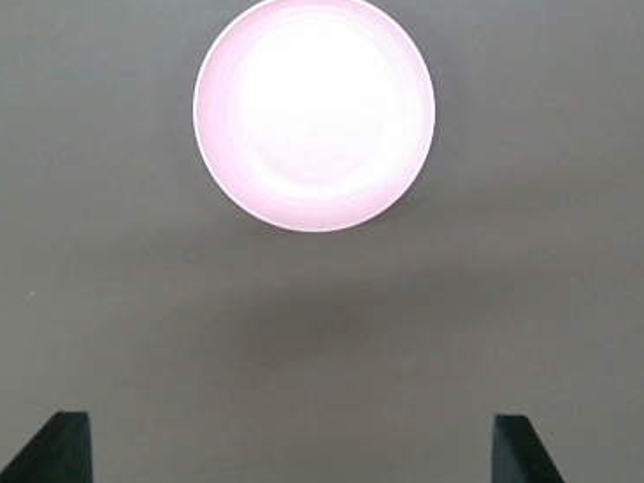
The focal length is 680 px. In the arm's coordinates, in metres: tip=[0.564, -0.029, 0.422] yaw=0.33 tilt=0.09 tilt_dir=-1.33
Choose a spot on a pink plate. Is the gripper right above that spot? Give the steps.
Pink plate: pixel (314, 90)
Going straight down, the gripper lands at: (329, 159)
Offset right in the image ≈ -0.012 m
Offset up in the image ≈ 0.059 m
Image right, in the arm's axes = (cos(yaw), sin(yaw)) = (cos(0.33), sin(0.33)) = (0.946, 0.324)
Image up, in the arm's axes = (-sin(yaw), cos(yaw)) = (-0.324, 0.946)
Move = offset right · image right + offset up · image up = -0.012 · (0.946, 0.324) + 0.059 · (-0.324, 0.946) = (-0.030, 0.052) m
Target = tip + move = (0.564, -0.029) + (-0.030, 0.052) = (0.534, 0.023) m
Distance to move = √((-0.030)² + 0.052²) = 0.060 m
Lined up (within 0.02 m)? 0.060 ≥ 0.02, so no
